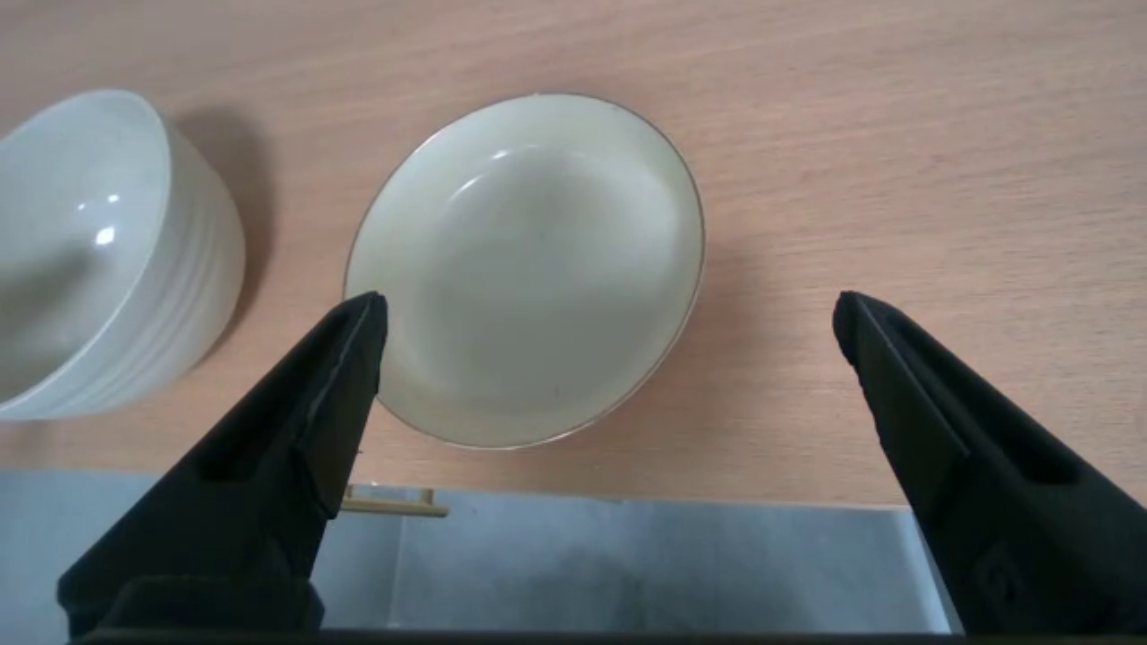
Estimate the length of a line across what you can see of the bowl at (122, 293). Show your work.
True size ≈ 13.9 cm
Edge pixels: (122, 90), (122, 404)
Size in pixels = 404 - 90 = 314 px
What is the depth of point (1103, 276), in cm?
19.8
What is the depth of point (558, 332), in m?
0.247
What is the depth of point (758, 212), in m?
0.243
